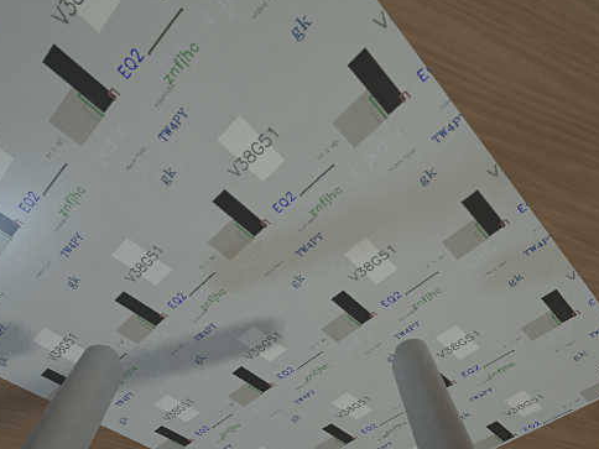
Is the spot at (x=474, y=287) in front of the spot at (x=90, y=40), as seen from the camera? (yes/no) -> no
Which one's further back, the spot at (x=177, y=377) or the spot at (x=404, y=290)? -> the spot at (x=177, y=377)
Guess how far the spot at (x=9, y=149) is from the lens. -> 0.11m
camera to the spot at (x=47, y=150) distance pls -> 0.11m
